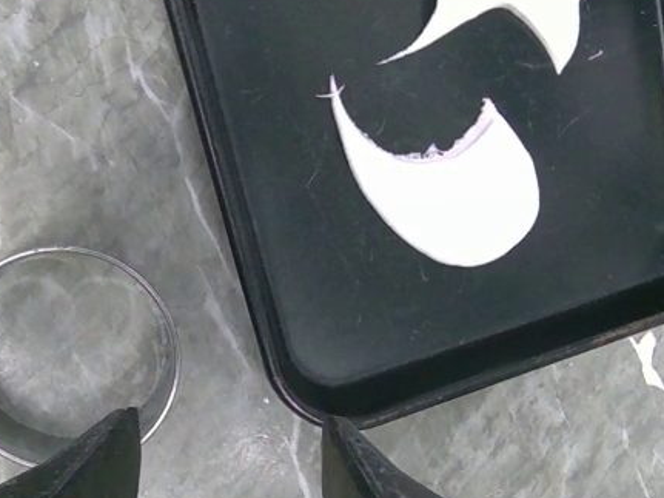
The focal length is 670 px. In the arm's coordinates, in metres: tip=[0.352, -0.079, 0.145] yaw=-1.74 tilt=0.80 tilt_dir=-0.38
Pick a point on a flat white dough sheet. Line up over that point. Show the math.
Flat white dough sheet: pixel (447, 201)
Where the gripper would land: (183, 365)
Gap right in the image ~ 0.118 m
Gap up in the image ~ 0.069 m
Image right, in the arm's axes = (cos(yaw), sin(yaw)) = (cos(-1.74), sin(-1.74)) = (-0.168, -0.986)
Image up, in the arm's axes = (-sin(yaw), cos(yaw)) = (0.986, -0.168)
Move = gap right * image right + gap up * image up = 0.118 * (-0.168, -0.986) + 0.069 * (0.986, -0.168) = (0.048, -0.128) m
New position = tip + move = (0.352, -0.079) + (0.048, -0.128) = (0.400, -0.207) m
Distance to move = sqrt(0.048**2 + (-0.128)**2) = 0.137 m
Lined up before the move (within 0.02 m)? 0.137 >= 0.02, so no
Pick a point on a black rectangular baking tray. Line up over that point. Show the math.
Black rectangular baking tray: pixel (270, 208)
Where the gripper would land: (183, 365)
Gap right in the image ~ 0.038 m
Gap up in the image ~ 0.062 m
Image right, in the arm's axes = (cos(yaw), sin(yaw)) = (cos(-1.74), sin(-1.74)) = (-0.168, -0.986)
Image up, in the arm's axes = (-sin(yaw), cos(yaw)) = (0.986, -0.168)
Move = gap right * image right + gap up * image up = 0.038 * (-0.168, -0.986) + 0.062 * (0.986, -0.168) = (0.055, -0.048) m
New position = tip + move = (0.352, -0.079) + (0.055, -0.048) = (0.407, -0.127) m
Distance to move = sqrt(0.055**2 + (-0.048)**2) = 0.073 m
Lined up before the move (within 0.02 m)? 0.073 >= 0.02, so no
